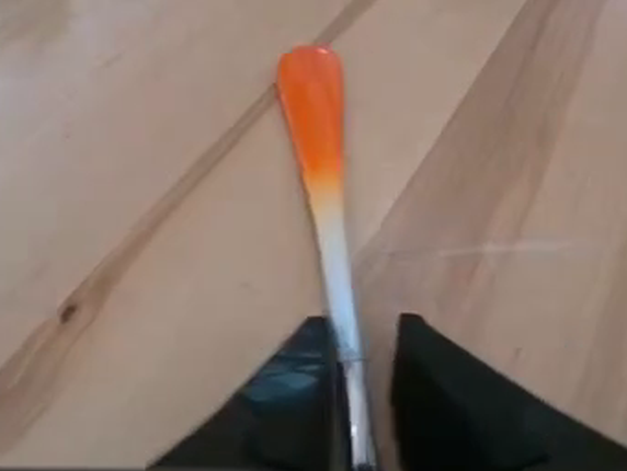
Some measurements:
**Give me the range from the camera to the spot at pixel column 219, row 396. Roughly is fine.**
Around 9 centimeters.

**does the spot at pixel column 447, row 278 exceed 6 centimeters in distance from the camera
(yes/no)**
yes

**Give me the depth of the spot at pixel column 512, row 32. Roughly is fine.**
Roughly 13 centimeters.

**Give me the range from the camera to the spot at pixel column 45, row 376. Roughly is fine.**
9 centimeters, roughly.

